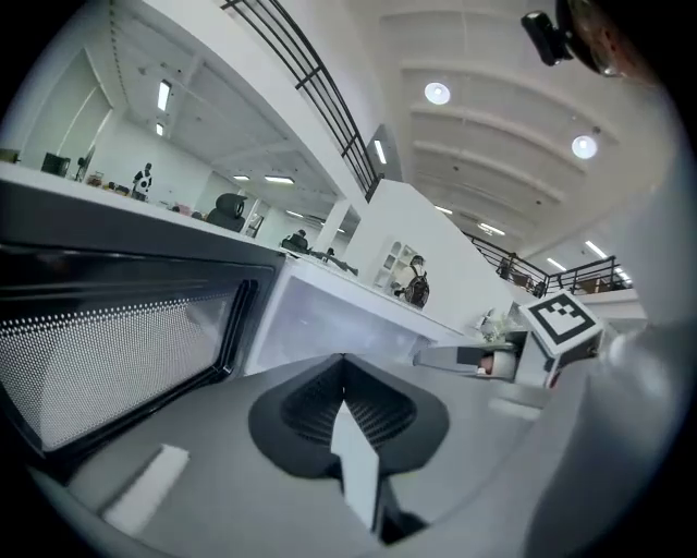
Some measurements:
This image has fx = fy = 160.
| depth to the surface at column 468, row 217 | 4.53 metres |
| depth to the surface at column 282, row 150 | 2.37 metres |
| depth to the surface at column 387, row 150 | 3.57 metres |
